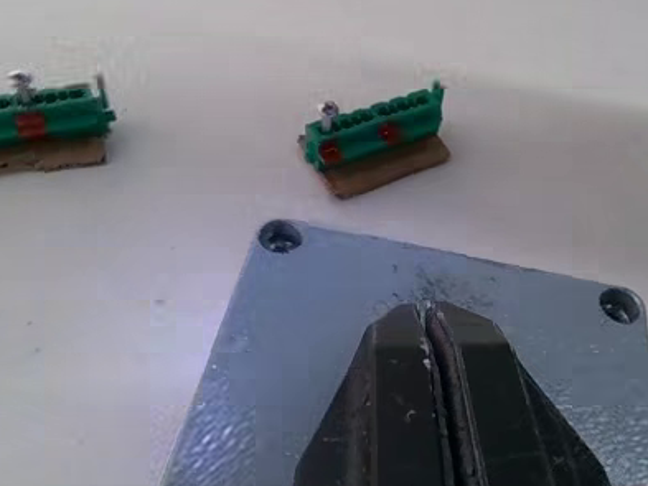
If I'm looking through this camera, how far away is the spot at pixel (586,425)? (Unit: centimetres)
9.9
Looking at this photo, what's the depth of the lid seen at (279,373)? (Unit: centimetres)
10.2
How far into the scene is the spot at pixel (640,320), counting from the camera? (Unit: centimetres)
11.2
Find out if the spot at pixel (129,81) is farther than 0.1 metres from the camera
yes
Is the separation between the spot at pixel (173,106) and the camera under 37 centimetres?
yes
